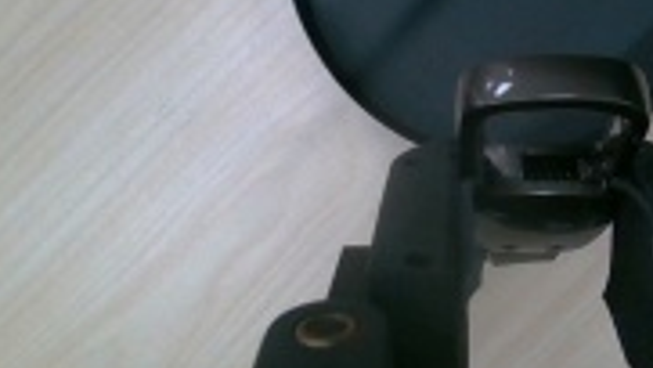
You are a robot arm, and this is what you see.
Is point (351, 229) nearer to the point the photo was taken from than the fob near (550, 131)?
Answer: No.
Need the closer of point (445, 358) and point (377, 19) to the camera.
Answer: Point (445, 358).
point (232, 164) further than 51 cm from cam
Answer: No.
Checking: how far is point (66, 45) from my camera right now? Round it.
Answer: 31 cm.
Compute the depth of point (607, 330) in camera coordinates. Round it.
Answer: 29 cm.
